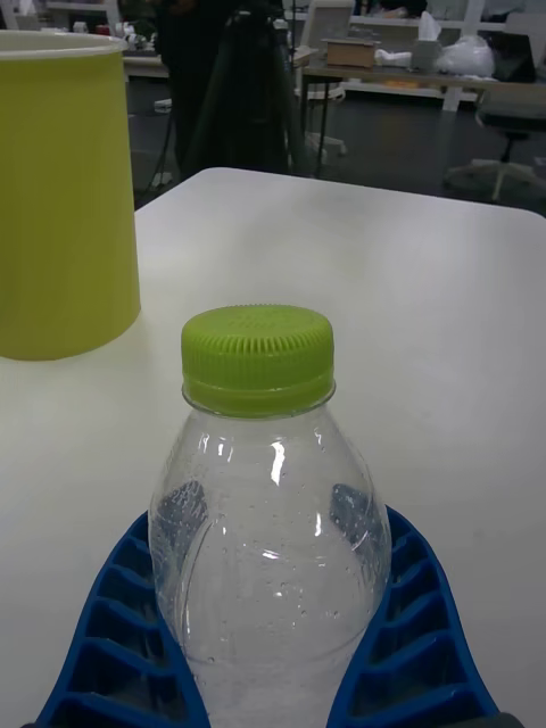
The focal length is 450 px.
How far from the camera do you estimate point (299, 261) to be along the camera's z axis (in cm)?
56.7

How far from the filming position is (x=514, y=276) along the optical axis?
551 millimetres

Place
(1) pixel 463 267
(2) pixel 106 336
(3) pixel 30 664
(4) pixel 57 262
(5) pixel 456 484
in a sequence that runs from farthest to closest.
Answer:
(1) pixel 463 267
(2) pixel 106 336
(4) pixel 57 262
(5) pixel 456 484
(3) pixel 30 664

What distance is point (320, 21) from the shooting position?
9.324 feet

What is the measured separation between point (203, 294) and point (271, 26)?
3.177 ft

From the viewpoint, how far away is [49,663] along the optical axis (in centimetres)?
22.1

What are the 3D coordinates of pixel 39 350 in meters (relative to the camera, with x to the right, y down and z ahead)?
(-0.205, -0.014, 0.393)

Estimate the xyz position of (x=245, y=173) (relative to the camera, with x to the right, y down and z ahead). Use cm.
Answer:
(-4.9, -36.5, 84.3)

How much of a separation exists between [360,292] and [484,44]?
241.5 cm

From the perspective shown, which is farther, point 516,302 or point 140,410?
point 516,302

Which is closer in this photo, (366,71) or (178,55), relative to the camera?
(178,55)

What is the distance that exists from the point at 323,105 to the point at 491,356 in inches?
133.23

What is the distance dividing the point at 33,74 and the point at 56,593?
301 mm

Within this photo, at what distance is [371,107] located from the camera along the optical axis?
17.934 feet

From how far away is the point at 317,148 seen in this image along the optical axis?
360.1 centimetres

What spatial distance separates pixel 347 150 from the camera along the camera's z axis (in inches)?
154.35

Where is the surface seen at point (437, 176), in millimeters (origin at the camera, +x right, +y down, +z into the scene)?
(1254, -1430, 3353)

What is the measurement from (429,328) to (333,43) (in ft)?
8.174

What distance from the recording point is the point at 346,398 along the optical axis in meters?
0.374

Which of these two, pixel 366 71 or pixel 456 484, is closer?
pixel 456 484

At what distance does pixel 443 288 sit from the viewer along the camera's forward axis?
1.718 feet

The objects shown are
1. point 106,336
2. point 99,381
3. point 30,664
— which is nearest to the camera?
point 30,664

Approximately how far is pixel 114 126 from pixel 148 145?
3.960 meters
